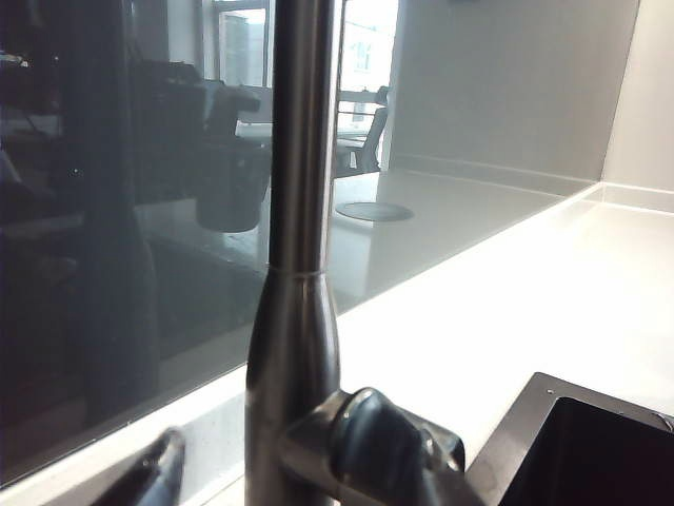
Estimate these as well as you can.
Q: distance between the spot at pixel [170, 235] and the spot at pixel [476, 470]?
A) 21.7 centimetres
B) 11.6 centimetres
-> A)
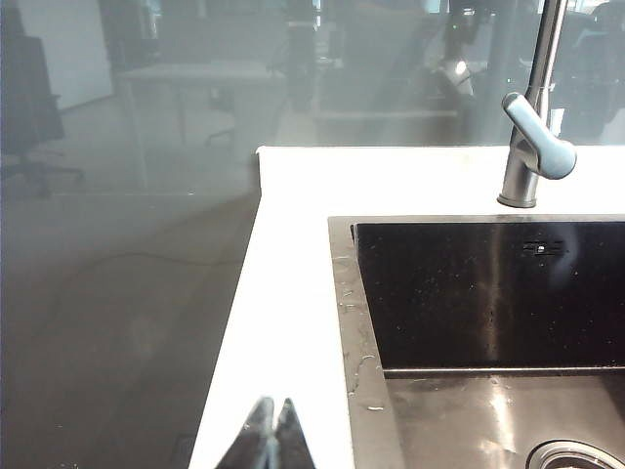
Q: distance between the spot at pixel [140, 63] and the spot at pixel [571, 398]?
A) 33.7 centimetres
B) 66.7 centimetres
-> B)
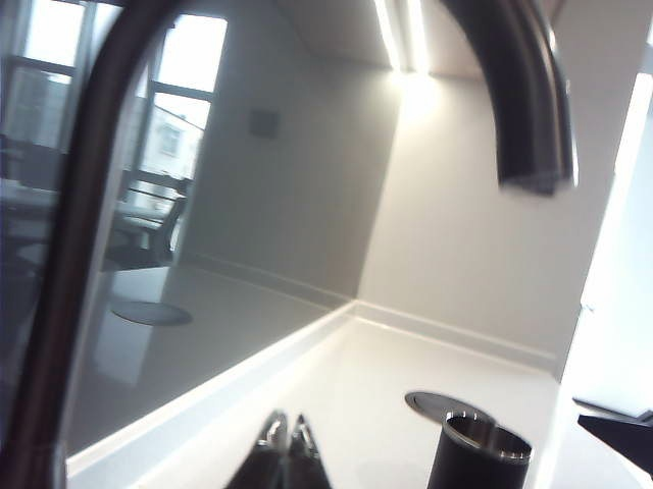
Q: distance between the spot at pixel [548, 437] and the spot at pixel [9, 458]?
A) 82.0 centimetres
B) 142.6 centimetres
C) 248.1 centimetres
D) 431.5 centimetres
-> A)
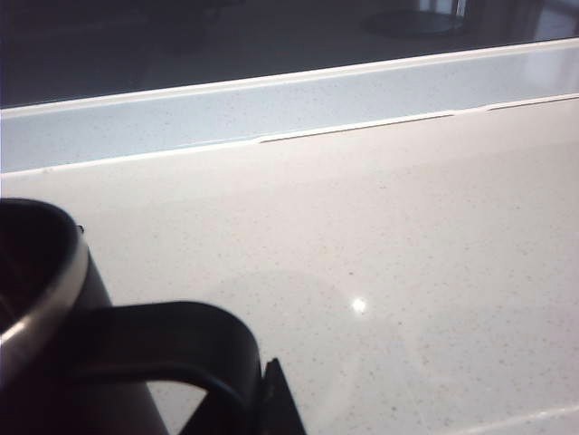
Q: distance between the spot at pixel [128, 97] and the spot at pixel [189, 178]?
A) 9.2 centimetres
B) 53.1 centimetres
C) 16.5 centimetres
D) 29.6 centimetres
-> A)
